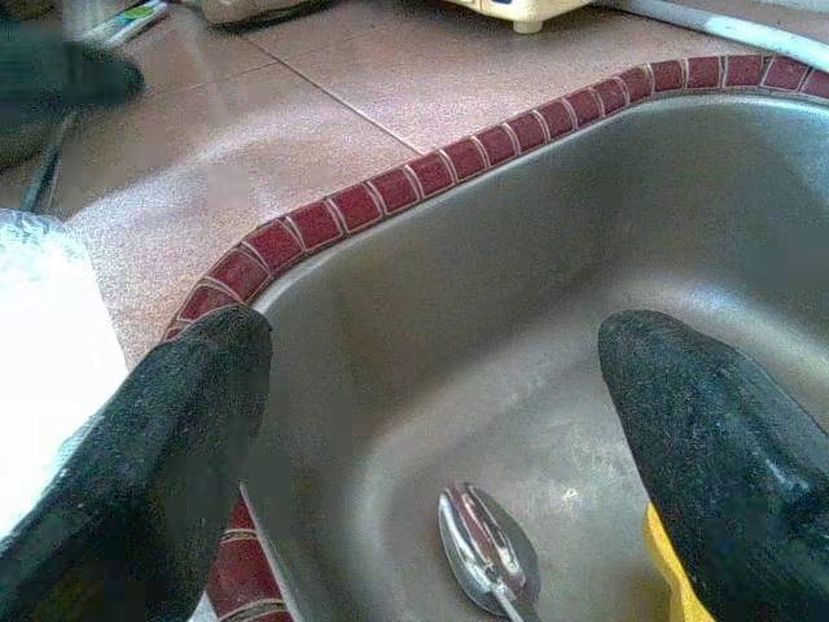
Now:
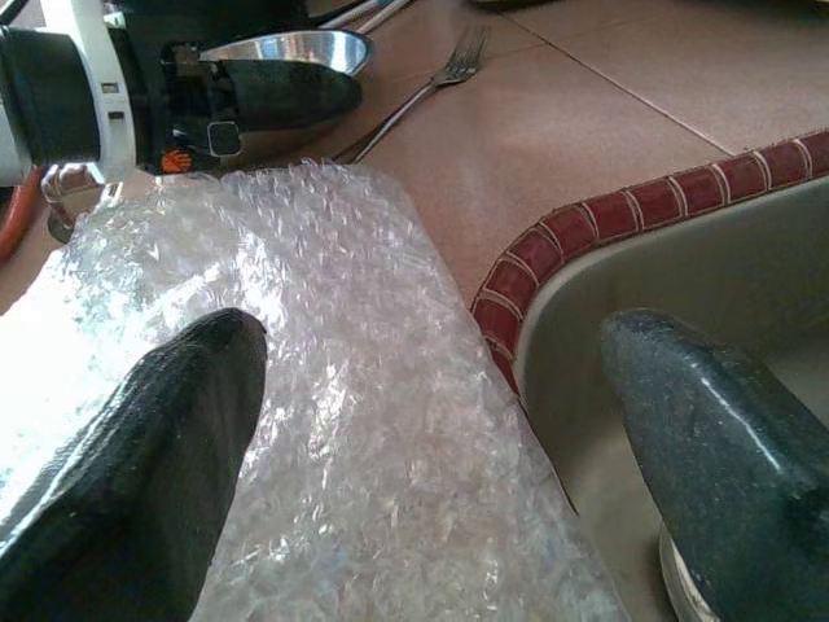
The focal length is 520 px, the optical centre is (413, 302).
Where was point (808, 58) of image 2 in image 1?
[491, 65]
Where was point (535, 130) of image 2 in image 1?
[254, 148]
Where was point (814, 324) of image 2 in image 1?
[537, 294]
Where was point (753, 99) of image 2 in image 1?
[446, 102]
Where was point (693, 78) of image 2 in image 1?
[401, 87]
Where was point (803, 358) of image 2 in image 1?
[538, 324]
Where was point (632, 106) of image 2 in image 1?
[346, 117]
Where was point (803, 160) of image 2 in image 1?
[480, 152]
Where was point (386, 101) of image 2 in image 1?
[105, 131]
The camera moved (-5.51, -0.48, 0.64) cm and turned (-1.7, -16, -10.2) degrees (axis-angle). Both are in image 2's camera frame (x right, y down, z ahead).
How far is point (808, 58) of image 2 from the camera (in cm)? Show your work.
Match in image 1: (491, 65)
Lens distortion: small
Corrected for the turn = (491, 65) rotated by (1.7, 16, 10.2) degrees = (701, 55)
Disparity in x = 701 - 808 = -107 px
Pixels from centre = 701 - 413 = 288 px
Depth = (focal length * move right - pixels from centre * move ahead) / disparity = (520 * (-5.51) - 288 * 0.64) / (-107) = (-2865.2 - 184.32) / (-107) = -3049.52 / (-107) = 28.5 cm
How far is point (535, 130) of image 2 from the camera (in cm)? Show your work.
Match in image 1: (254, 148)
Lens distortion: small
Corrected for the turn = (254, 148) rotated by (1.7, 16, 10.2) degrees = (432, 125)
Disparity in x = 432 - 535 = -103 px
Pixels from centre = 432 - 413 = 19 px
Depth = (focal length * move right - pixels from centre * move ahead) / disparity = (520 * (-5.51) - 19 * 0.64) / (-103) = (-2865.2 - 12.16) / (-103) = -2877.36 / (-103) = 27.9 cm
